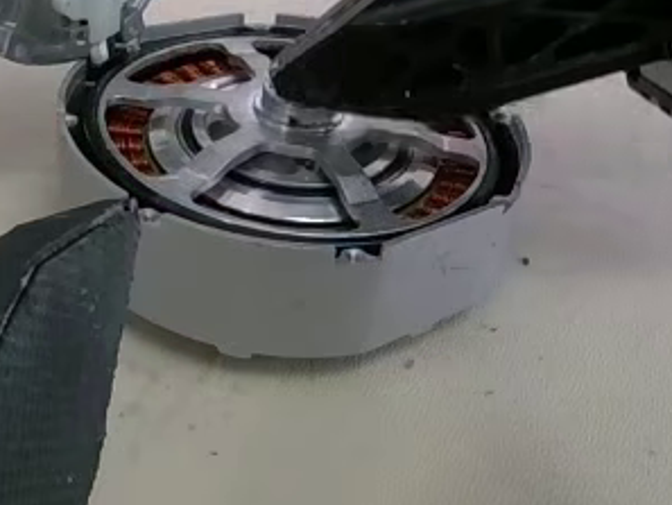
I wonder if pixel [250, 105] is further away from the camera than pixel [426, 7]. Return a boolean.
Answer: True
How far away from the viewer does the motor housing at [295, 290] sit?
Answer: 15.5 cm
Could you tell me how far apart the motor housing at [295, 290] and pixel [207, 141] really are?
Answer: 3.9 cm
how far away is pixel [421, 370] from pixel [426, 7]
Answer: 6.6 cm
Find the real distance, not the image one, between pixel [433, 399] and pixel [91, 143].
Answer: 7.9 cm
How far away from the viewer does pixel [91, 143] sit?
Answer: 17.0 cm
